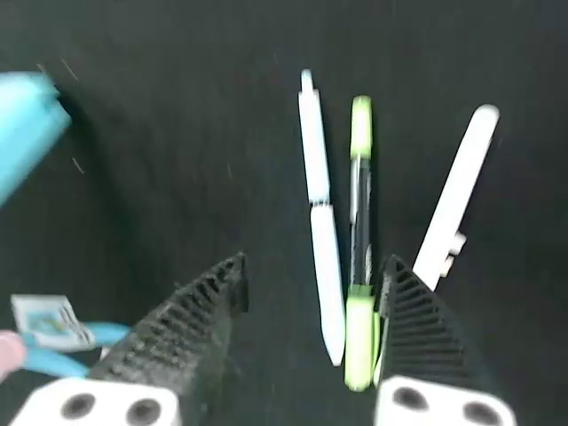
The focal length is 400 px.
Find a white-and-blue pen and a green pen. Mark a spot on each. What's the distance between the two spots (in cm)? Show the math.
White-and-blue pen: at (318, 222), depth ≈ 19.5 cm
Green pen: at (359, 240), depth ≈ 19.5 cm
Difference across the image ≈ 2.2 cm
Depth difference = 19.5 - 19.5 = 0.0 cm
Total distance = sqrt(difference across the image^2 + depth difference^2) = sqrt(2.2^2 + 0.0^2) = 2.2 cm
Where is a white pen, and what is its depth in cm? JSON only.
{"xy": [453, 191], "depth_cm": 19.1}
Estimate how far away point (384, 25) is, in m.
0.204
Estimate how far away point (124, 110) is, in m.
0.216
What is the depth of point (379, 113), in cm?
20.2
